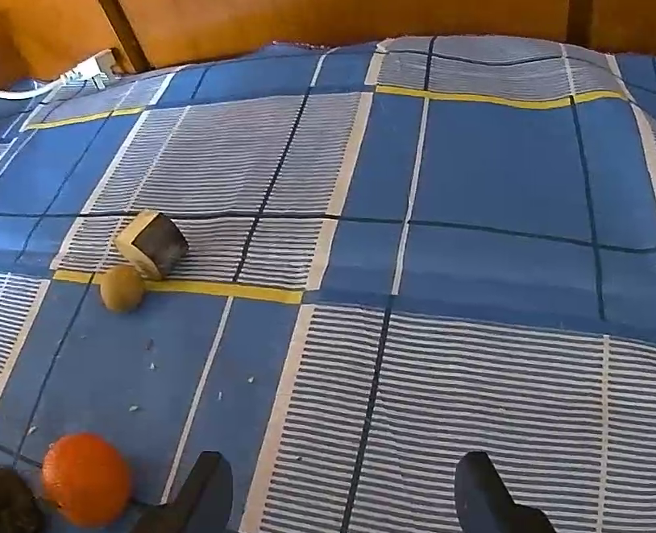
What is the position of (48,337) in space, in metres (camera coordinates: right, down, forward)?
(-0.159, 0.036, 0.247)

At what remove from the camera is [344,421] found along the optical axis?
7.45 inches

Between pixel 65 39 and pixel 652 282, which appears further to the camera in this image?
pixel 65 39

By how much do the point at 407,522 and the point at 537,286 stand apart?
0.12 meters

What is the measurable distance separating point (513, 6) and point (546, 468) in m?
0.32

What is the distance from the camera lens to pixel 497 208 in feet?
0.78

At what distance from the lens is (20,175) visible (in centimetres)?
35.5

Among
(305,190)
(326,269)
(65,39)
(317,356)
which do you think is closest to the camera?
(317,356)

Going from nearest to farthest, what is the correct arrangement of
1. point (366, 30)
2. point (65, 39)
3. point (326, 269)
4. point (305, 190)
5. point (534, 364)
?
point (534, 364), point (326, 269), point (305, 190), point (366, 30), point (65, 39)

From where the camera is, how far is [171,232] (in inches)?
9.55

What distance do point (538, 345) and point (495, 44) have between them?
0.792 ft

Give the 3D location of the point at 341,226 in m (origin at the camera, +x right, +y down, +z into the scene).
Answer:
(0.007, -0.020, 0.248)

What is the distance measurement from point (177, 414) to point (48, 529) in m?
0.09

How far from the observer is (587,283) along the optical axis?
0.20 m

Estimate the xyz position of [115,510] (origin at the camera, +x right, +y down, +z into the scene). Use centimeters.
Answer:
(-8.6, 9.4, 16.7)

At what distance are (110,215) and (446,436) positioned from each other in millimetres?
241

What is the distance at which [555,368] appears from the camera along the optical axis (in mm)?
184

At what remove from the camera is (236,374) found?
21.2cm

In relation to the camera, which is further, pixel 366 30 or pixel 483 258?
pixel 366 30

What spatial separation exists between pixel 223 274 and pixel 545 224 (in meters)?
0.16

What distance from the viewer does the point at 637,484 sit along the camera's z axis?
0.15 m

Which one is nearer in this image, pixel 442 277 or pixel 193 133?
pixel 442 277

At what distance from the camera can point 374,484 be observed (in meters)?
0.17
